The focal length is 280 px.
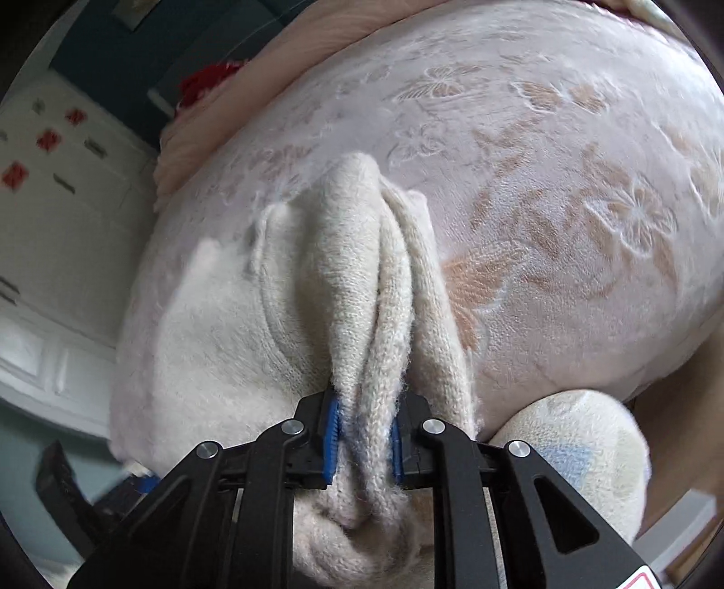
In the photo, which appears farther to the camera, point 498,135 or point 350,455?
point 498,135

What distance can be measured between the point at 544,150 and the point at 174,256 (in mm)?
691

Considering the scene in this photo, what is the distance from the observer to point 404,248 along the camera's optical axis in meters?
0.134

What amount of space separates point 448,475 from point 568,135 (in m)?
0.255

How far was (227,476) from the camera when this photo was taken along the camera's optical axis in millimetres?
61

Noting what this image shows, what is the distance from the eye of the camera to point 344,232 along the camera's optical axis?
13.6 centimetres

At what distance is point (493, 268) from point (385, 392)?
10.3 centimetres

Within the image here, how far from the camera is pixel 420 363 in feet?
0.370

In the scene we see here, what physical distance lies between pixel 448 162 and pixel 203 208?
0.564 meters

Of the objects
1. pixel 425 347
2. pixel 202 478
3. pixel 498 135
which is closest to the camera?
pixel 202 478

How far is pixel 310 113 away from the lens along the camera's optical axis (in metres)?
0.446

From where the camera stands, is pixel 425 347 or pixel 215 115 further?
pixel 215 115

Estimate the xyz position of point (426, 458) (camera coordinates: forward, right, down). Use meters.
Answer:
(0.071, 0.017, 0.044)

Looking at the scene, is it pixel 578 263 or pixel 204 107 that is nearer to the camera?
pixel 578 263

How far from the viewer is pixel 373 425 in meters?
0.092

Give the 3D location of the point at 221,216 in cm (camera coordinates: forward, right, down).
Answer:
(44.7, -26.6, -16.3)

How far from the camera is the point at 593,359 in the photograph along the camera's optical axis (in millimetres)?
108

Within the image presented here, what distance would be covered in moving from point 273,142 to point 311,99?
14.2cm

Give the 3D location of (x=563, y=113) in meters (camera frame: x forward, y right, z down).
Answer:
(0.164, 0.183, -0.179)

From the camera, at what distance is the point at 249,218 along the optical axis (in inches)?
14.73

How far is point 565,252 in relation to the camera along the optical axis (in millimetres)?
132

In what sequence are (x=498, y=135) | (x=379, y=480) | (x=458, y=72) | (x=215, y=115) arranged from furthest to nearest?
1. (x=215, y=115)
2. (x=458, y=72)
3. (x=498, y=135)
4. (x=379, y=480)

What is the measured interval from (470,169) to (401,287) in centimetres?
13.7
